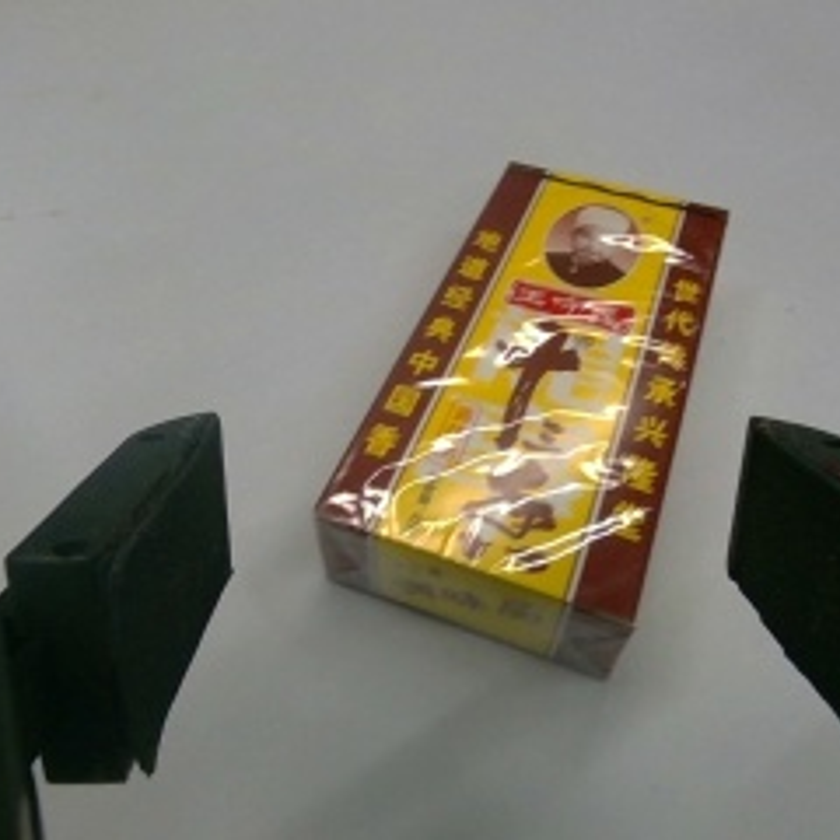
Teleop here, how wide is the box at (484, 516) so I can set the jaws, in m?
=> 0.057 meters
